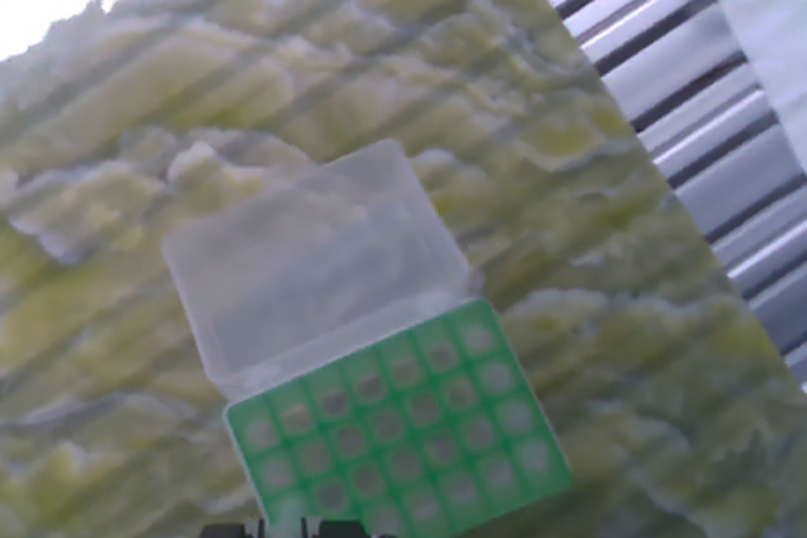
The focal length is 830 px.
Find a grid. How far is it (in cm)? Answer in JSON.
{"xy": [398, 441], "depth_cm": 34.6}
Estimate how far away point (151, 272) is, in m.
0.480
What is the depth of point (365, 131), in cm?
48.1
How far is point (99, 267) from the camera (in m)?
0.480
